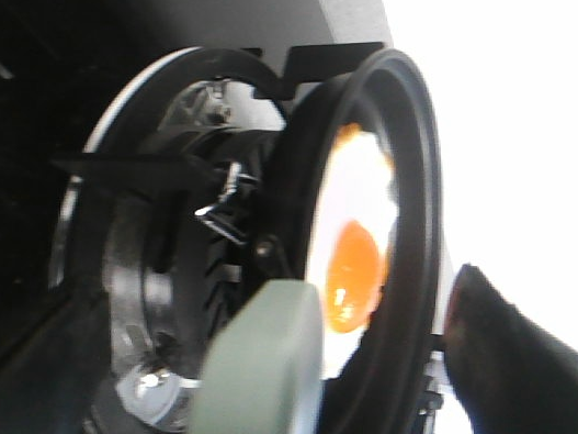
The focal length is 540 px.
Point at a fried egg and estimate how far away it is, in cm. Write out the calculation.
Pixel: (358, 249)
Endpoints: (327, 378), (369, 133)
Size in pixels = √((369 − 327)² + (378 − 133)²) = 249 px
Physical size ≈ 10.1 cm
Depth = focal length × physical size / size in pixels = 540 × 10.1 / 249 = 21.9 cm
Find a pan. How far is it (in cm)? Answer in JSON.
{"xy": [412, 256], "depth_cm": 27.8}
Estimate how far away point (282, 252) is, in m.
0.149
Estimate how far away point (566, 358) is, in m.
0.076
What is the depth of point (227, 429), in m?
0.078
